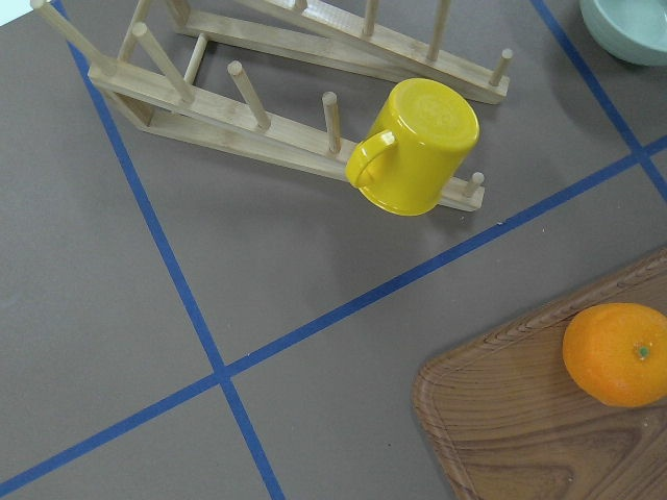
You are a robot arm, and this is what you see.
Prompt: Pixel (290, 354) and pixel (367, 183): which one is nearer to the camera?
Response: Pixel (367, 183).

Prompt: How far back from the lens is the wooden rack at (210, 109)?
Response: 14.1 inches.

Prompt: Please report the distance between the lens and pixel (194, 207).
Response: 16.8 inches.

